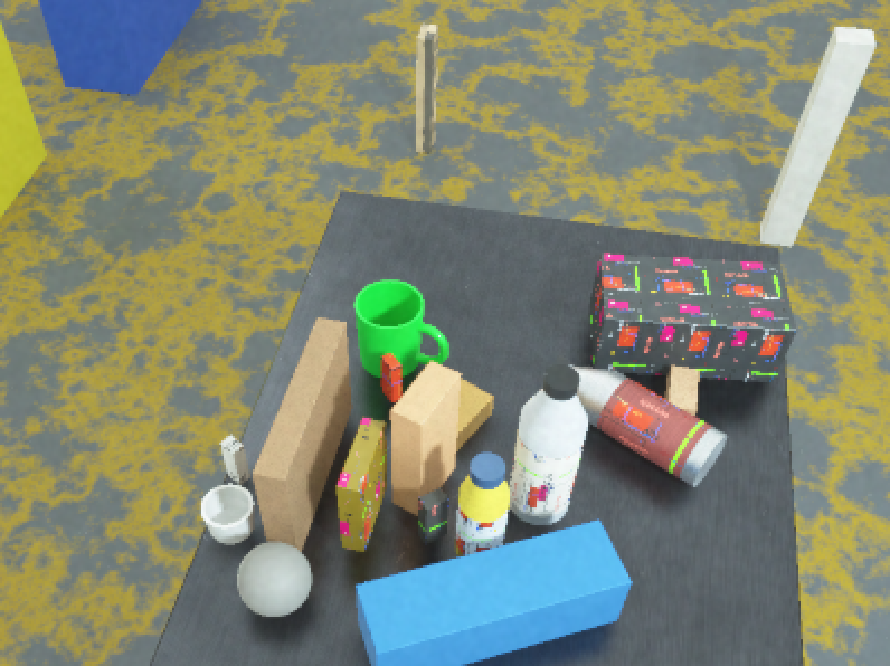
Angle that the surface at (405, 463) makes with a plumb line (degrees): 0
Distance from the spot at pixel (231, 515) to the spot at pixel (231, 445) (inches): 3
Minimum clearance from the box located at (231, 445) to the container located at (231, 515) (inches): 1
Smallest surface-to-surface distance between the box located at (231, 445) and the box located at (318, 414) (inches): 2
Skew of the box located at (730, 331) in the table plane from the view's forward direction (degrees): 89
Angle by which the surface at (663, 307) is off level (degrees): 0
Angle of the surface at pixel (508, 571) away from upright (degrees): 90
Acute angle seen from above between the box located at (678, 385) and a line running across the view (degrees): 78
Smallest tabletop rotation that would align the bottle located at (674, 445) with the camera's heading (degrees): 53
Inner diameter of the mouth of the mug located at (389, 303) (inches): 3
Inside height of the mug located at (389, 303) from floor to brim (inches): 3
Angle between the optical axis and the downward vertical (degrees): 44
